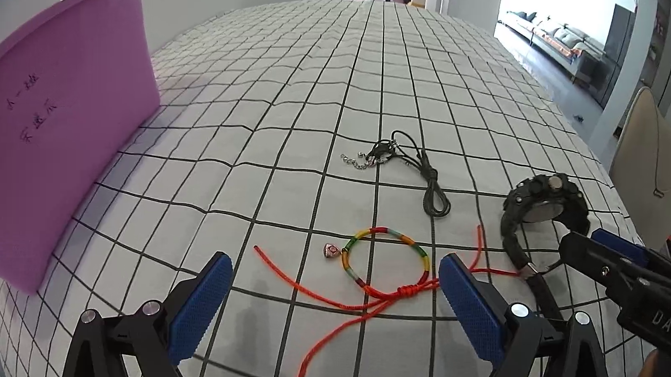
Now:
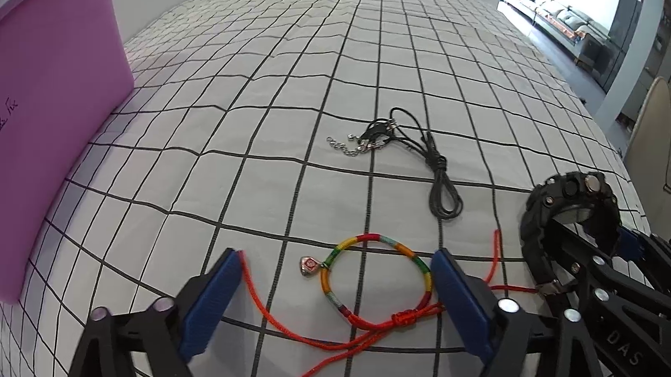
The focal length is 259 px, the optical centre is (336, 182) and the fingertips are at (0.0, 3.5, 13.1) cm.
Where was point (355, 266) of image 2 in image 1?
[367, 250]
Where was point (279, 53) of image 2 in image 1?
[295, 82]
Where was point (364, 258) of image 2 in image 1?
[373, 245]
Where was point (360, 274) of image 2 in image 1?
[372, 256]
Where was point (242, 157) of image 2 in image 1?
[271, 168]
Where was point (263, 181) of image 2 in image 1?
[290, 188]
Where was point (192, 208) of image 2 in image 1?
[229, 208]
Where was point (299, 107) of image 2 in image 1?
[317, 129]
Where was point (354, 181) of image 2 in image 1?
[363, 188]
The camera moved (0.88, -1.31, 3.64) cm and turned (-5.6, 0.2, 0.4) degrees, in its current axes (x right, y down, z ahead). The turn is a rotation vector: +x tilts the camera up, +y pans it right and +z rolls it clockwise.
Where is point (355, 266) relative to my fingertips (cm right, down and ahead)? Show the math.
Same point in image 1: (367, 250)
Lens distortion: small
Corrected for the turn = (367, 250) rotated by (5.6, -0.2, -0.4) degrees = (366, 223)
Disparity in y = 223 − 266 = -43 px
Pixels from centre = 223 − 182 = 41 px
Depth = (focal length × move down − pixels from centre × move ahead) ÷ disparity = (259 × (-1.31) − 41 × 3.64) ÷ (-43) = (-339.29 − 149.24) ÷ (-43) = -488.53 ÷ (-43) = 11.4 cm
Right of the camera ≈ 0.9 cm
Down from the camera ≈ 3.8 cm
From the fingertips = (right, down, depth) − fingertips = (0.9, 3.8, 11.4) − (0.0, 3.5, 13.1) = (0.9, 0.3, -1.7) cm
Between the fingers? yes
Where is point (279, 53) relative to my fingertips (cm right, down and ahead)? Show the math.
Same point in image 1: (295, 82)
Lens distortion: too large to triangulate
Depth ≈ 23.9 cm
Right of the camera ≈ -5.8 cm
Down from the camera ≈ -13.3 cm
From the fingertips = (right, down, depth) − fingertips = (-5.8, -13.3, 23.9) − (0.0, 3.5, 13.1) = (-5.8, -16.8, 10.8) cm
Between the fingers? no
